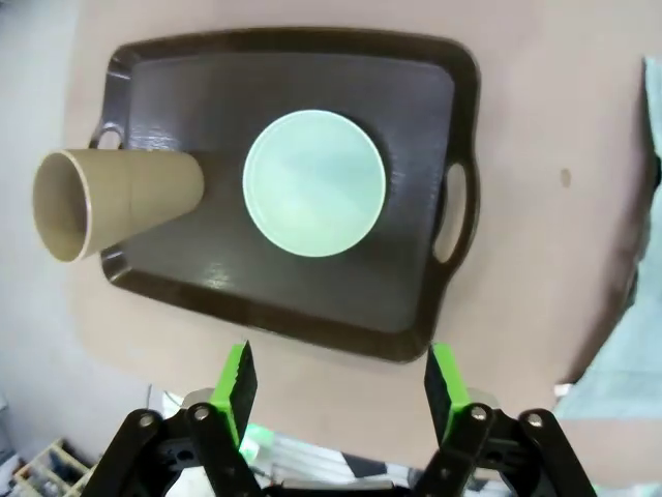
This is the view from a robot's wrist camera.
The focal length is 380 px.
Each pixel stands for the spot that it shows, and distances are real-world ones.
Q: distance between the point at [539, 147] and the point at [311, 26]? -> 9.1 inches or so.
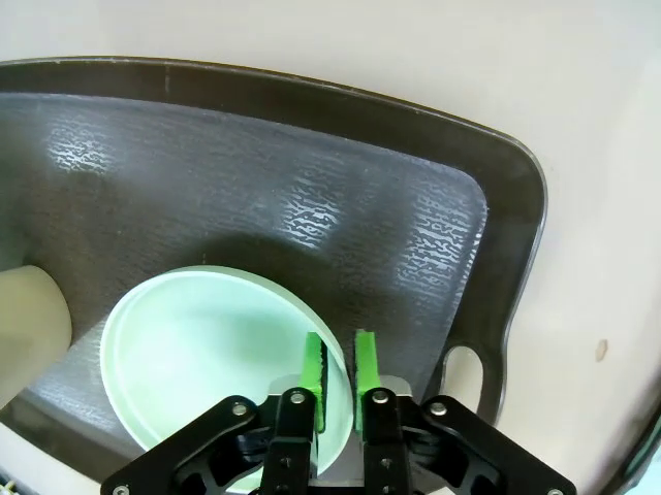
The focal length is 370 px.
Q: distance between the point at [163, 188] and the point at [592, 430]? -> 12.7 inches or so.
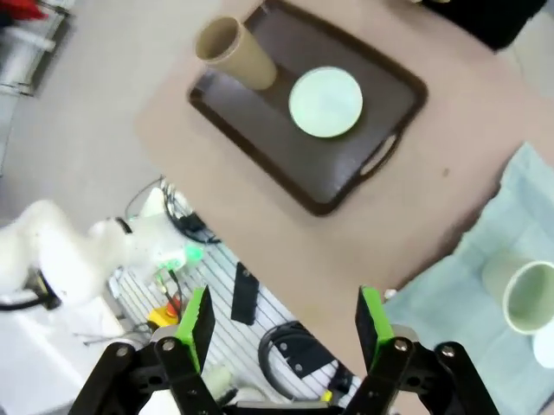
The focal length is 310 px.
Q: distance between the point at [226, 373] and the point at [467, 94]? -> 32.7 inches or so.
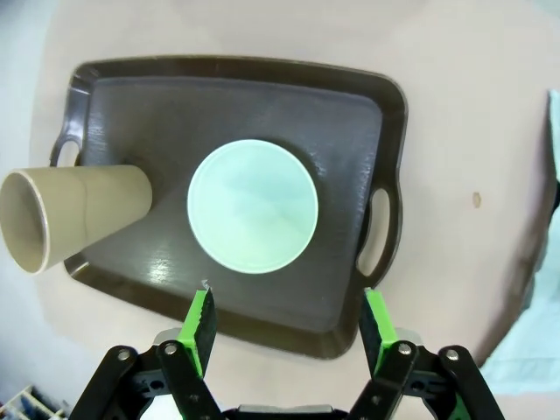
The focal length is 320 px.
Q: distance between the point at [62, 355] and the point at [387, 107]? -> 101.9 inches or so.
